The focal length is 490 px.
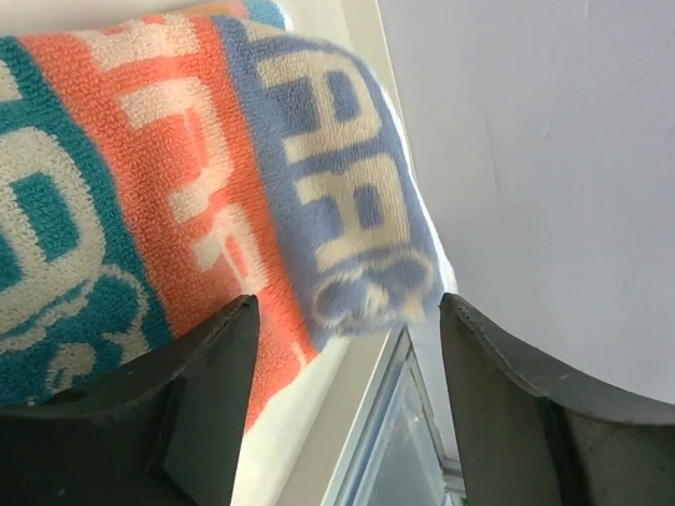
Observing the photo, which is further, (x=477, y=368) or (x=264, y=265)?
(x=264, y=265)

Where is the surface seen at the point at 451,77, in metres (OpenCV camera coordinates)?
(0.075, -0.115, 0.314)

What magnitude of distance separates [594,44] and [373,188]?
185mm

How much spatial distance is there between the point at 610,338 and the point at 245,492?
31.7 cm

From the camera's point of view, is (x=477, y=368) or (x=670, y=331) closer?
(x=477, y=368)

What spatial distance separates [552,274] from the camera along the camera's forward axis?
0.376 meters

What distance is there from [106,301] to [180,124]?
5.5 cm

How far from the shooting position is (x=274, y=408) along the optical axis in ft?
0.809

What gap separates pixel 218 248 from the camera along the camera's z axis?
6.30 inches

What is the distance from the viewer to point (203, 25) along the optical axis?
153mm

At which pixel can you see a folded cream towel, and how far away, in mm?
[127, 193], 131 mm

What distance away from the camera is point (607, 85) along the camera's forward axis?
0.921 ft

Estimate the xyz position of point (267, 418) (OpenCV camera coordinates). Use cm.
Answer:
(-3.4, 8.2, 24.2)

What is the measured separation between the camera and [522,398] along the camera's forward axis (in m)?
0.077

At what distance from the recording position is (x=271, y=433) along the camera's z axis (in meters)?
0.245

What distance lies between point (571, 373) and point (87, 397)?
8.0 cm

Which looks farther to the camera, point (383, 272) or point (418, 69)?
point (418, 69)

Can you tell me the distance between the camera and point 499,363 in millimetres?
91
